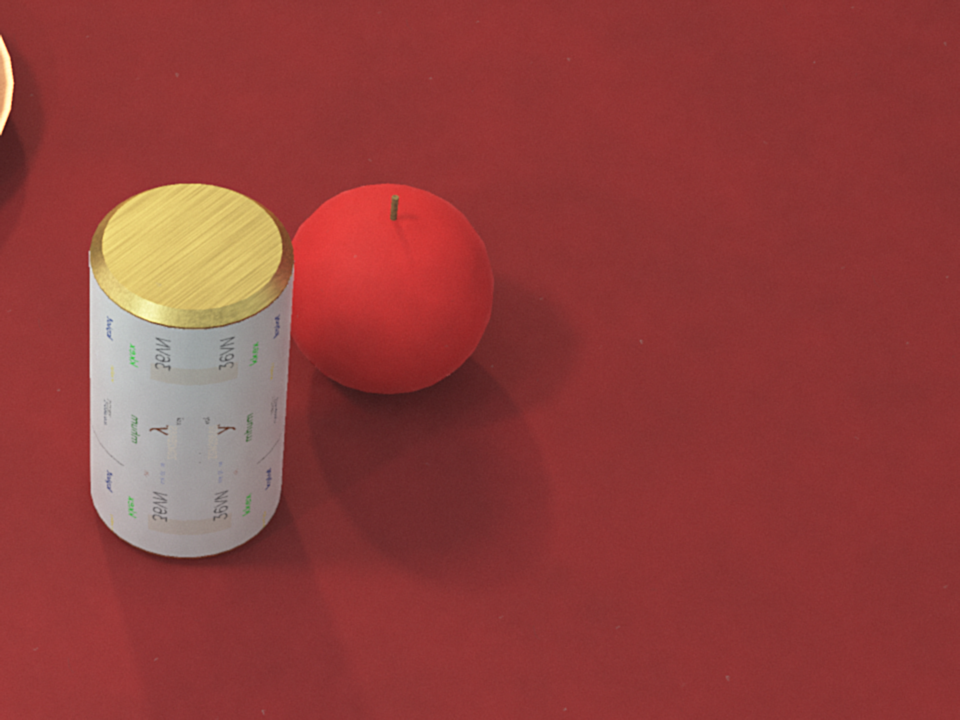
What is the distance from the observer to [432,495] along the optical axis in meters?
1.161

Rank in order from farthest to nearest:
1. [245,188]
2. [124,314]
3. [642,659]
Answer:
[245,188]
[642,659]
[124,314]

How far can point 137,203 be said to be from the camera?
1.075 metres

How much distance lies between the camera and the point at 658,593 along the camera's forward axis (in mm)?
1139

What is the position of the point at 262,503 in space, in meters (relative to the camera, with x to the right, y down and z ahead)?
(-0.074, 0.049, 1.127)

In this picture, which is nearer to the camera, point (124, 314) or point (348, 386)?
point (124, 314)

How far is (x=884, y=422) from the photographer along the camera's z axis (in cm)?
120.4

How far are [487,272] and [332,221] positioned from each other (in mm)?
58

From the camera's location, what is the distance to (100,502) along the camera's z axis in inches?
44.48

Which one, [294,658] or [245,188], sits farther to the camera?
[245,188]

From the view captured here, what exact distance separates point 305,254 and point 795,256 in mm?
209

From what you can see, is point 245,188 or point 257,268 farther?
point 245,188

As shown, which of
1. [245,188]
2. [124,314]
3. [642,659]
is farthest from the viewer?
[245,188]

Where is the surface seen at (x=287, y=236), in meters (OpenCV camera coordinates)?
(-0.063, -0.040, 1.075)

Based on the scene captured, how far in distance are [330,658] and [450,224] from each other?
0.163 meters

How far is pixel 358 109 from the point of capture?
1297mm

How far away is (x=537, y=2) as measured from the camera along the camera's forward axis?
4.431 ft

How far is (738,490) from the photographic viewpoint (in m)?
1.175

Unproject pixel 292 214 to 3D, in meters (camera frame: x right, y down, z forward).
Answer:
(-0.071, -0.055, 1.253)

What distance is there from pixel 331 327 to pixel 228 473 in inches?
3.04

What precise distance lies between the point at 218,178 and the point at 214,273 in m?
0.212

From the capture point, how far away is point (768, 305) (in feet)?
4.070

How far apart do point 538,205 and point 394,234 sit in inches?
5.11
